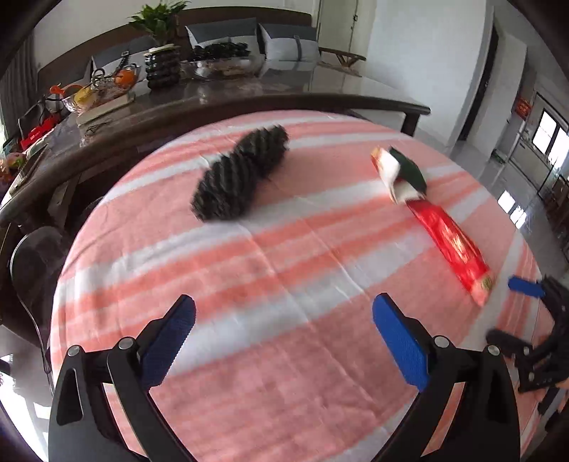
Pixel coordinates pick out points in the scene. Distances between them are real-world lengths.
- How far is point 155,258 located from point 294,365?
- 4.9 in
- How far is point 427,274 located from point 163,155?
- 12.8 in
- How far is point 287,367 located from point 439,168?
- 15.2 in
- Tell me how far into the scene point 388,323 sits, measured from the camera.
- 3.5 in
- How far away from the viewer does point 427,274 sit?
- 6.2 in
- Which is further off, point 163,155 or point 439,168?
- point 439,168
